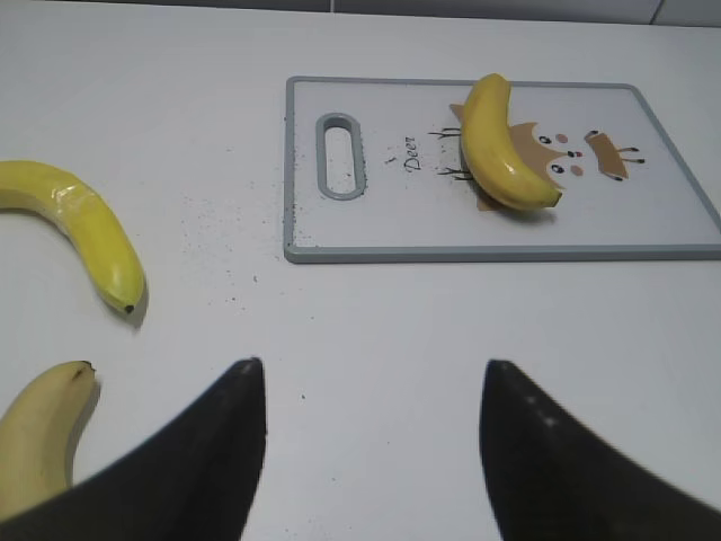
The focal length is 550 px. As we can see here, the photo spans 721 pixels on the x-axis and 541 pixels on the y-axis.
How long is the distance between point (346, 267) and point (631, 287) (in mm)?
213

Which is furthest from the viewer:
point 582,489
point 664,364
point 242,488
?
point 664,364

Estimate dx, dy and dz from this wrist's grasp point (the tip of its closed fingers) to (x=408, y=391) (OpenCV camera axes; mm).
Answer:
(27, 55, 231)

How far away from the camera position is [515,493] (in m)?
0.098

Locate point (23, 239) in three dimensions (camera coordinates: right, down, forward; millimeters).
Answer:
(-249, -11, 410)

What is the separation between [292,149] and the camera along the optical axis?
48.1 centimetres

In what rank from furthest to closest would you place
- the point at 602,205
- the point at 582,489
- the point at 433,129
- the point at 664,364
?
1. the point at 433,129
2. the point at 602,205
3. the point at 664,364
4. the point at 582,489

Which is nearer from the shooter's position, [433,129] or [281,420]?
[281,420]

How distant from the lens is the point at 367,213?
1.438 feet

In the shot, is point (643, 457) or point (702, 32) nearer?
point (643, 457)

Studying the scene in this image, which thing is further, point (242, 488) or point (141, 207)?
point (141, 207)

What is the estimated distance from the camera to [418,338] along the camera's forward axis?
376 mm

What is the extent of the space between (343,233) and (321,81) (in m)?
0.197

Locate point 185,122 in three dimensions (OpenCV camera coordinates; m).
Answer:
(-0.160, -0.119, 0.502)

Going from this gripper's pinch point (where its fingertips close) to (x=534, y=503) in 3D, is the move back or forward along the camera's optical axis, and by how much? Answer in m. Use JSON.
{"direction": "back", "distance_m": 0.032}

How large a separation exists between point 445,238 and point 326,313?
112 millimetres

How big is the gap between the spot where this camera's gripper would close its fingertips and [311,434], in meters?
0.226

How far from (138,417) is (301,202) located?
0.644 ft

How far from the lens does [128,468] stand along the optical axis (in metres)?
0.077

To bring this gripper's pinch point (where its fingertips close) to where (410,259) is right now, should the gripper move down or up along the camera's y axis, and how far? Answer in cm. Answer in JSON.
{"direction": "up", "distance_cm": 2.8}

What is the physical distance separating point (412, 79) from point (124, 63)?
286 mm

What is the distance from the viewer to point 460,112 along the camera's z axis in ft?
1.722

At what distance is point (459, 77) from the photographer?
0.567 m

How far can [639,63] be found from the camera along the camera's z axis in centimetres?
59.9

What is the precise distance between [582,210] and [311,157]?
0.753 ft

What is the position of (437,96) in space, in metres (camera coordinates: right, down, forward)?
(0.073, -0.153, 0.539)

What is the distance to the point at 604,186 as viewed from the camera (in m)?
0.471
